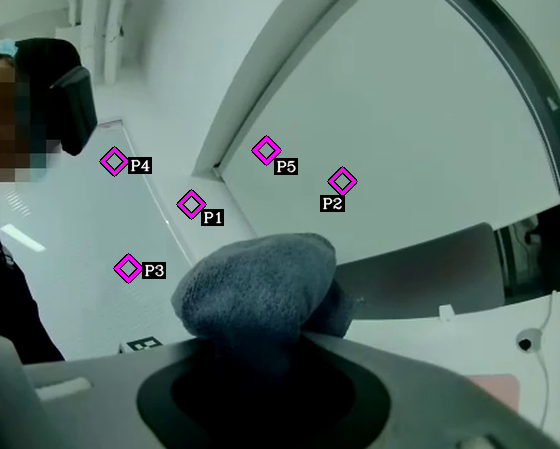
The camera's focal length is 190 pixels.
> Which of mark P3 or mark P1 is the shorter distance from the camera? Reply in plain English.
Between mark P3 and mark P1, the one closer to the camera is mark P3.
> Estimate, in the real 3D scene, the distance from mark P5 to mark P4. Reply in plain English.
The distance of mark P5 from mark P4 is about 70.5 cm.
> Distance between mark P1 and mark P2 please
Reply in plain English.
Between mark P1 and mark P2, the distance is 63.0 cm.
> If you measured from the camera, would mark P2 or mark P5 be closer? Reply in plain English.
Of mark P2 and mark P5, the lower depth value goes to mark P2.
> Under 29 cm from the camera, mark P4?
No
